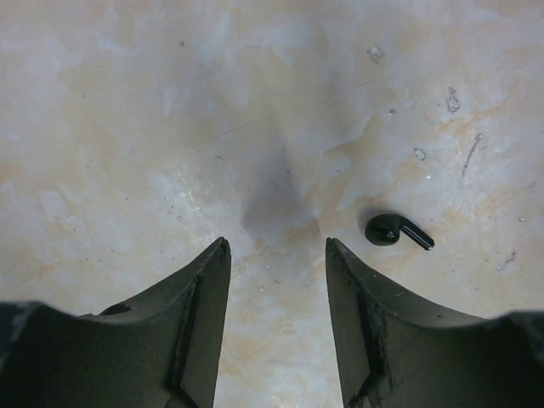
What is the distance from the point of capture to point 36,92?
15.7cm

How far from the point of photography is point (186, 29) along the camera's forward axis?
14.2 cm

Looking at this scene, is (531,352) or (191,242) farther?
(191,242)

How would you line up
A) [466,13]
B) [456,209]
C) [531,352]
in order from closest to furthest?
[531,352] → [466,13] → [456,209]

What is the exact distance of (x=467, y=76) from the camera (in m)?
0.135

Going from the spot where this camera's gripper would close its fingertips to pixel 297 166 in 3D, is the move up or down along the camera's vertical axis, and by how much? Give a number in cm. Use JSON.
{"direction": "up", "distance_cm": 3.7}

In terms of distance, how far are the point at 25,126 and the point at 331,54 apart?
152mm

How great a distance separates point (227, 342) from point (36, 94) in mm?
161

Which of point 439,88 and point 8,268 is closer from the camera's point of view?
point 439,88

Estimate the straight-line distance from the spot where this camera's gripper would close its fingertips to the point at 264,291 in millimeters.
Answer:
39

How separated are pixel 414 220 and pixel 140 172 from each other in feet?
0.441

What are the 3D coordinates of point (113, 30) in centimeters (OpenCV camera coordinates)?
(-7.2, -7.7, 14.5)

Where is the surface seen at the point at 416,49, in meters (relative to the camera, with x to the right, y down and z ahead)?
(0.057, -0.063, 0.135)

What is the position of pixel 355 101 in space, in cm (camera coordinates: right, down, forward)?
(3.4, -4.4, 14.3)

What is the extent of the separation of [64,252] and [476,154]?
0.704 feet

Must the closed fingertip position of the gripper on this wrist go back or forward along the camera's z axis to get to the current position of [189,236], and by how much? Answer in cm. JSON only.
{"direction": "forward", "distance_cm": 2.2}

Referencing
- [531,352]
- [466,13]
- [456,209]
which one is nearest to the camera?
[531,352]

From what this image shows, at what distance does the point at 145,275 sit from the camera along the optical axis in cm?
18.1

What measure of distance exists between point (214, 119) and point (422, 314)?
0.119m

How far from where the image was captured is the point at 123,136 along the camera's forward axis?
0.159 m

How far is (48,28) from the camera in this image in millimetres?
148

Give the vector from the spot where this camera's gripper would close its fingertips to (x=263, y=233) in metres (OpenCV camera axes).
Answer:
(-0.007, -0.005, 0.017)

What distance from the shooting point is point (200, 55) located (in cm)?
14.4

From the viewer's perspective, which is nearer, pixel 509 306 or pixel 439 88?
pixel 439 88

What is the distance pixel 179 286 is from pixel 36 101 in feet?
0.436

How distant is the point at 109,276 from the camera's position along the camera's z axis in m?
0.184

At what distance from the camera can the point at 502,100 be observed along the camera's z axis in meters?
0.137
